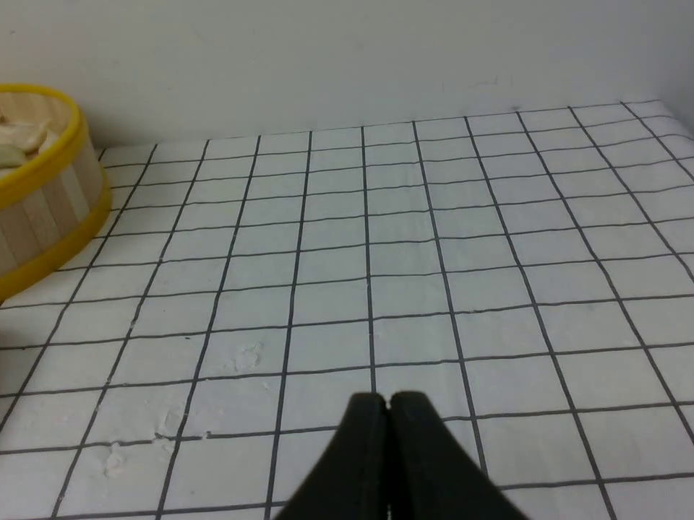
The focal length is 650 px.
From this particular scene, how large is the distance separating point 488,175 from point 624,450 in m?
0.266

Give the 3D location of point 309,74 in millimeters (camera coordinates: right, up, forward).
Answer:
(-33, 164, 585)

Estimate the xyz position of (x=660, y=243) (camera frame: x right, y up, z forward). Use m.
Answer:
(0.195, 0.010, 0.404)

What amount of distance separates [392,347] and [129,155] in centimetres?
36.6

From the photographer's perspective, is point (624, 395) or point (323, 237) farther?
point (323, 237)

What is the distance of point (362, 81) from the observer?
590 millimetres

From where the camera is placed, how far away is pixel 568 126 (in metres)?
0.561

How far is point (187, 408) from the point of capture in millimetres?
333

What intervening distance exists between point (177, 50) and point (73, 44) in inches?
3.43

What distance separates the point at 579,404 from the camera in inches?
12.03

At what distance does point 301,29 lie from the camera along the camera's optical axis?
0.563 m

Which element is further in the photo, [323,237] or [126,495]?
[323,237]

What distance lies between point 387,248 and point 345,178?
0.113 metres

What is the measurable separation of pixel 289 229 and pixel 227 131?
0.627 ft

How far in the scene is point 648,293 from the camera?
0.366m

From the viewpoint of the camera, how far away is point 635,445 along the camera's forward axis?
11.13 inches

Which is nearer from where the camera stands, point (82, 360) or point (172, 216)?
point (82, 360)

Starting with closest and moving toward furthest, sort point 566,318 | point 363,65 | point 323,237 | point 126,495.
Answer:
point 126,495, point 566,318, point 323,237, point 363,65

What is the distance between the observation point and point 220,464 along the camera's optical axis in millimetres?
301

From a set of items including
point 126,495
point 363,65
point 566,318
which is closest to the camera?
point 126,495

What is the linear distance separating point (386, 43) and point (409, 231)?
0.680 feet

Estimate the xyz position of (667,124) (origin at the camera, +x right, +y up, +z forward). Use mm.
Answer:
(267, 113, 544)

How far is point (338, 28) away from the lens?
56.3 cm
